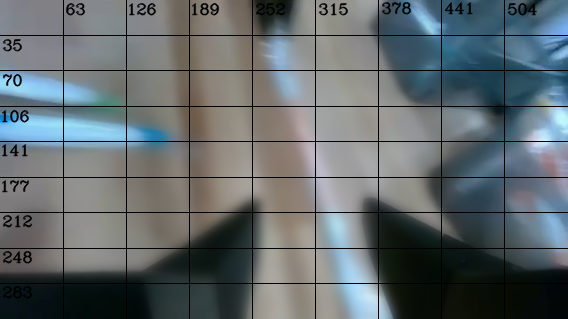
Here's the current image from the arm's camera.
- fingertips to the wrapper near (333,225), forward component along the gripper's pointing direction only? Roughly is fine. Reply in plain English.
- 7 centimeters.
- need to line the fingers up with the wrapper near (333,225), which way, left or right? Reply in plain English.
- I'm going with right.
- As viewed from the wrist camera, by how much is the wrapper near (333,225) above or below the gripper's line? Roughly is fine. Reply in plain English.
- 5 centimeters down.
